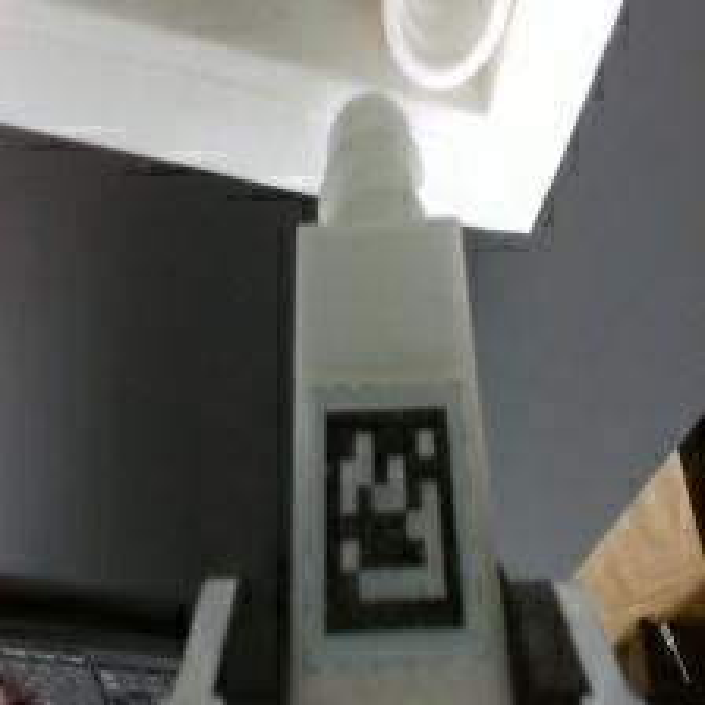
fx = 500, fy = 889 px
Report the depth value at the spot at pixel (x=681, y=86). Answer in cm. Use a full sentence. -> In this image, the depth of the spot at pixel (x=681, y=86) is roughly 17.7 cm.
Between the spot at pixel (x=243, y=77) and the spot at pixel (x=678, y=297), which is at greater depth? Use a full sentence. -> Of the spot at pixel (x=243, y=77) and the spot at pixel (x=678, y=297), the camera is farther from the spot at pixel (x=678, y=297).
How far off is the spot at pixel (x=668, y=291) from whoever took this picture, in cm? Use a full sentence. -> Seen from the camera, the spot at pixel (x=668, y=291) lies at a depth of 22.8 cm.
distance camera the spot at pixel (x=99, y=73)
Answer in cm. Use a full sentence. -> The scene depth at the spot at pixel (x=99, y=73) is 14.0 cm.
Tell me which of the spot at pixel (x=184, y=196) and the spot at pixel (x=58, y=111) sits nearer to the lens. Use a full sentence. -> The nearer to the camera, of the spot at pixel (x=184, y=196) and the spot at pixel (x=58, y=111), is the spot at pixel (x=58, y=111).
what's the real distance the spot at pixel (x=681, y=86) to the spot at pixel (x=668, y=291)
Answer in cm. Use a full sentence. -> The straight-line distance between the spot at pixel (x=681, y=86) and the spot at pixel (x=668, y=291) is 6.9 cm.
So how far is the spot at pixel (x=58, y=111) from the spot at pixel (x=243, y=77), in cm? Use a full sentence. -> The spot at pixel (x=58, y=111) and the spot at pixel (x=243, y=77) are 5.6 cm apart.
